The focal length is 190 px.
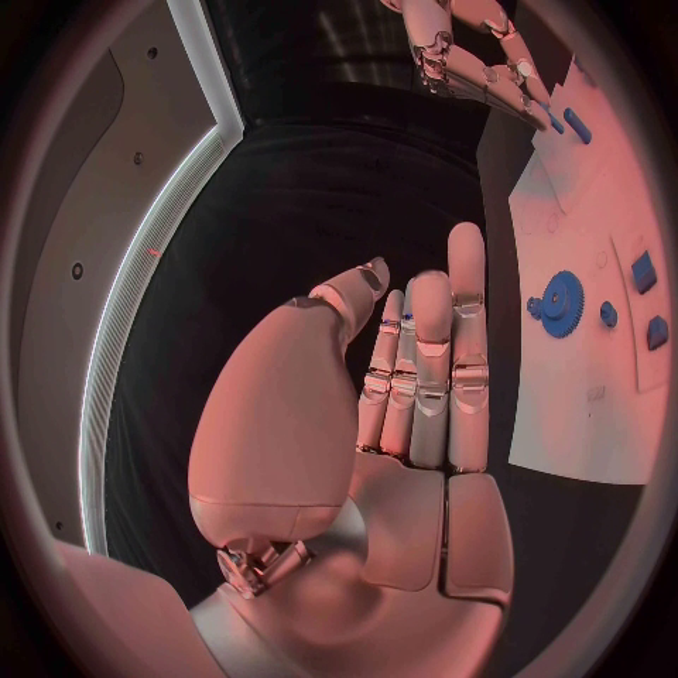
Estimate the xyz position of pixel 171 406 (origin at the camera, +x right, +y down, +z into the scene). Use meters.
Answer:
(-0.746, 0.228, 0.635)

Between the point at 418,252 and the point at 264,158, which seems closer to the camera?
the point at 418,252

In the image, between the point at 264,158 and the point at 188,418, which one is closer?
the point at 188,418

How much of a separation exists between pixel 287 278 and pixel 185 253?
0.703 meters

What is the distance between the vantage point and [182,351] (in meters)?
0.686

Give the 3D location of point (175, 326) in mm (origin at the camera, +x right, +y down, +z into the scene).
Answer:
(-788, -54, 719)

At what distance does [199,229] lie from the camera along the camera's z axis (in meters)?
0.850

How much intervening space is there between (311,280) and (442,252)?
1.646 ft

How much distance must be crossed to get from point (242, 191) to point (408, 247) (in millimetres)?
909

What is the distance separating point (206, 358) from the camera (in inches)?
26.10

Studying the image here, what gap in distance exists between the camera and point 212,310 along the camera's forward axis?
709 mm

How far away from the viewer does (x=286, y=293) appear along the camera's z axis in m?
0.678

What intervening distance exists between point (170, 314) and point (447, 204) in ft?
4.547

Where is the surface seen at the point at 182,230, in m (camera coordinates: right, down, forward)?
(-0.982, -0.545, 0.881)

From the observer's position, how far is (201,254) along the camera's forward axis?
0.797 m

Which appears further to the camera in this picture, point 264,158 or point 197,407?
point 264,158

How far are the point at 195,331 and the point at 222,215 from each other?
20.82 inches

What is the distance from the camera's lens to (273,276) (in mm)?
703

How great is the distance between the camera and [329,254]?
0.693 m

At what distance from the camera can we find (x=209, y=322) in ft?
2.287

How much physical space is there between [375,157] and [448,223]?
0.476 m
